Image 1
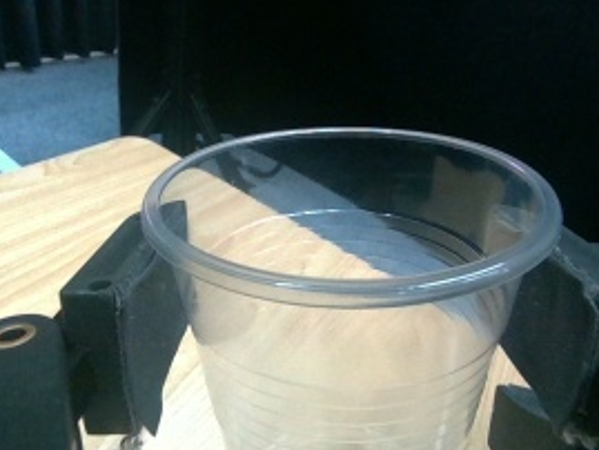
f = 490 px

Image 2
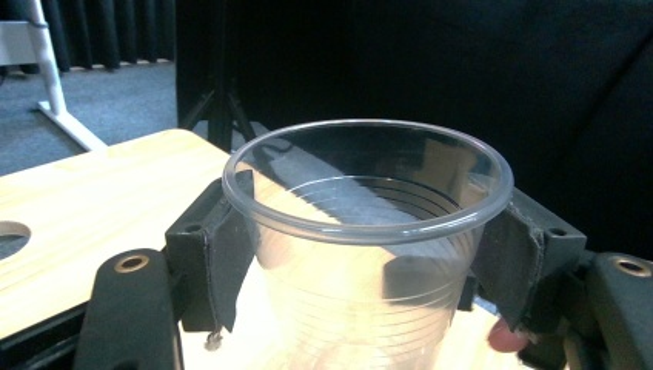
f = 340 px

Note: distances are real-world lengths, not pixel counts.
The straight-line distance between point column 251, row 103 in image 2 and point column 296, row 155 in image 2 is 148.8 centimeters.
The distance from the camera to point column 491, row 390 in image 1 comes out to 31.7 centimeters.
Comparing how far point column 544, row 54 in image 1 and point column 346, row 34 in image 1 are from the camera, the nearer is point column 544, row 54 in image 1.
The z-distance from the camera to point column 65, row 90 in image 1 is 195.9 centimeters.
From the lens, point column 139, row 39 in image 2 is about 204.8 centimeters away.
